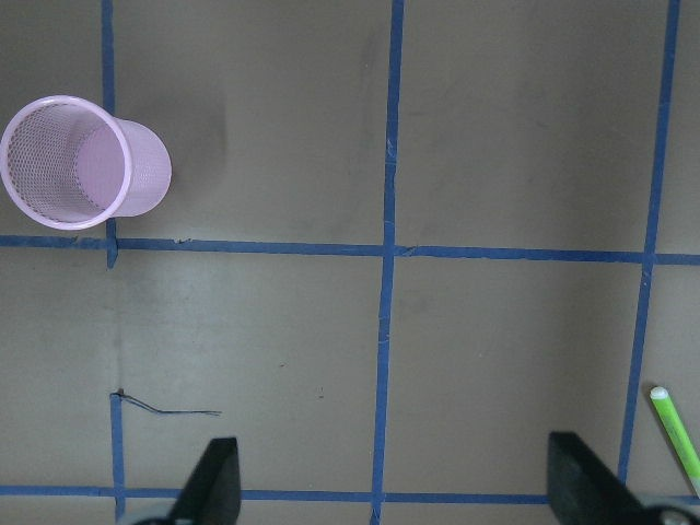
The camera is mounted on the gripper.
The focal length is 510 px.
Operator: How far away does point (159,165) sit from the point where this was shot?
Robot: 41.7 centimeters.
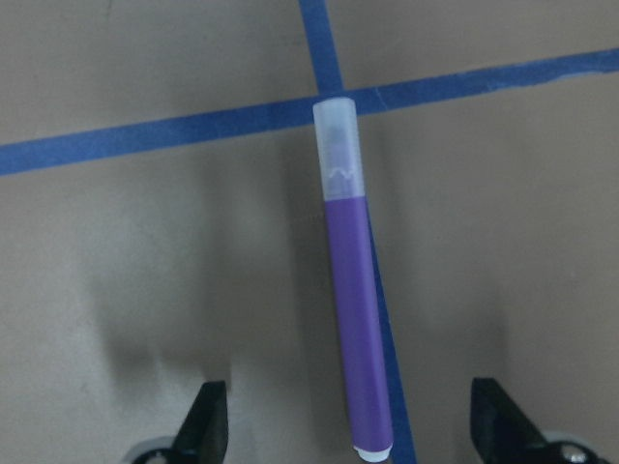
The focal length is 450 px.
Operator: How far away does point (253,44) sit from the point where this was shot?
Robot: 16.7 centimeters.
